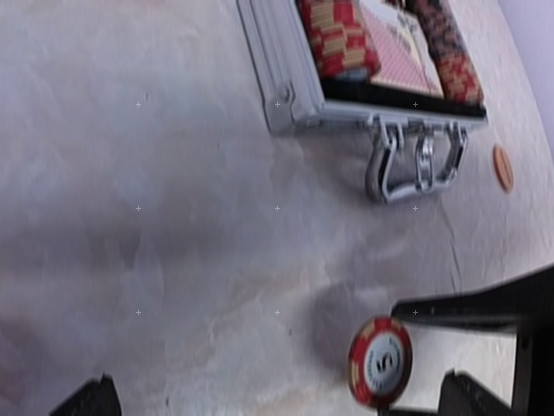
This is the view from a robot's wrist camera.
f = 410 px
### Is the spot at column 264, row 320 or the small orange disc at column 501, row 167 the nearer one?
The spot at column 264, row 320.

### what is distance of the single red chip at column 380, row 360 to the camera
About 15.6 centimeters.

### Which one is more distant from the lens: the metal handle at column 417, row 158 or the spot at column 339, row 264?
The metal handle at column 417, row 158.

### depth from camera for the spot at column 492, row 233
About 33.1 centimeters.

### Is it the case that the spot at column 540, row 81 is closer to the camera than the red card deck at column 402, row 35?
No.

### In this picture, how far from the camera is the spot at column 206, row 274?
About 14.8 centimeters.

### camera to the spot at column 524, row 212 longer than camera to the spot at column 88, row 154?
Yes.

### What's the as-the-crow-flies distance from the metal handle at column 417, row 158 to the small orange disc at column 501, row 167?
About 21.2 centimeters.

